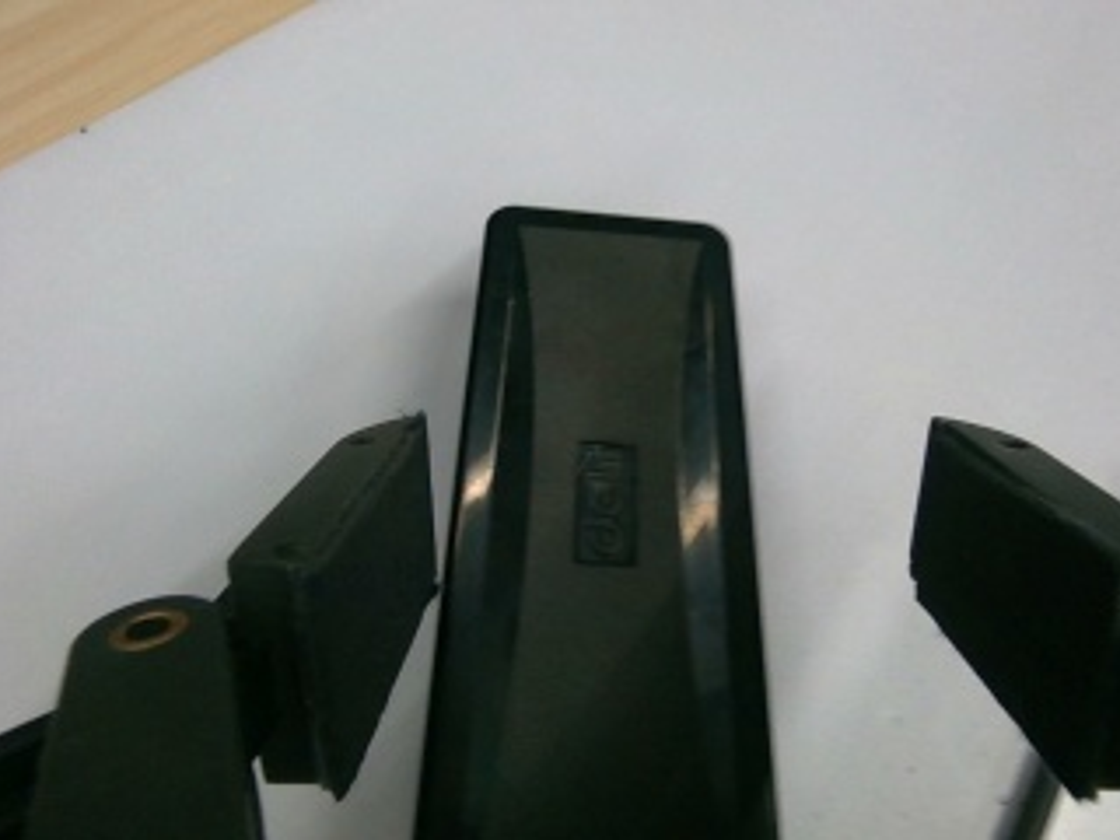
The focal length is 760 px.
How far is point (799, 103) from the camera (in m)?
0.226
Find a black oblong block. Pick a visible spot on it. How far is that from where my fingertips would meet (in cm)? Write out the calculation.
Where the fingertips would meet: pixel (674, 470), depth ≈ 11.4 cm
Black oblong block: pixel (614, 526), depth ≈ 12.2 cm
Forward = object depth − fingertip depth = 12.2 − 11.4 = 0.8 cm
Right of the fingertips ≈ -0.9 cm
Down from the fingertips ≈ 1.0 cm
Distance = √(forward² + right² + down²) = √(0.8² + (-0.9)² + 1.0²) = 1.6 cm
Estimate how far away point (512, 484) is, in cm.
12.3
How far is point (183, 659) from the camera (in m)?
0.061
